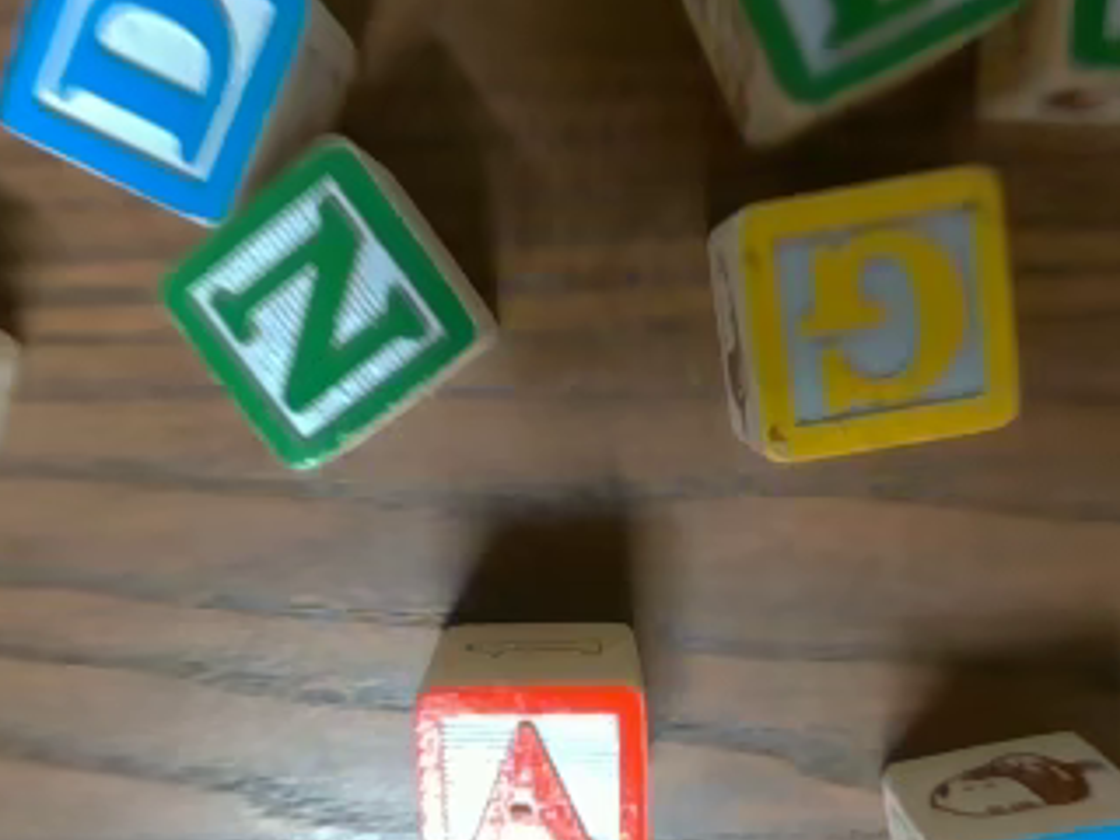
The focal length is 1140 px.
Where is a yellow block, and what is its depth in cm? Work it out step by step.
Position in the image: (890, 407)
Endpoints: (865, 187), (896, 444)
Span in the image = √((896 - 865)² + (444 - 187)²) = 259 px
Actual span ≈ 3.0 cm
Depth = focal length × actual span / span in the image = 1140 × 3.0 / 259 = 13.2 cm
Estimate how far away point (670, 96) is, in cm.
15.7
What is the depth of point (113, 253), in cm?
16.6
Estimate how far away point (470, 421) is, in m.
0.17
